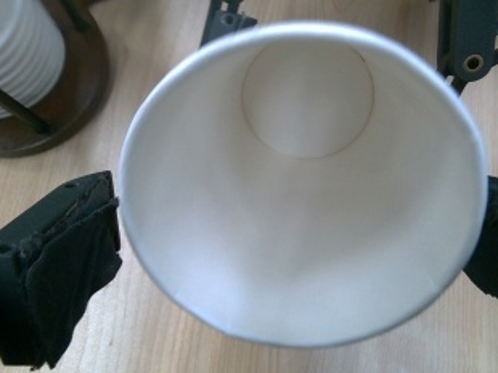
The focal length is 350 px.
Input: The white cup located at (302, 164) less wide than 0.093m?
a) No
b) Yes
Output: b
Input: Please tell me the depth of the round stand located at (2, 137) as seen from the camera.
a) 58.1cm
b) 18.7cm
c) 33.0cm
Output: b
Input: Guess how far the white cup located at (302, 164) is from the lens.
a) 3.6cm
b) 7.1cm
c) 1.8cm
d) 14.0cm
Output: d
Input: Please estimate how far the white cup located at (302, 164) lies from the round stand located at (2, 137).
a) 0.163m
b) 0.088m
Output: a
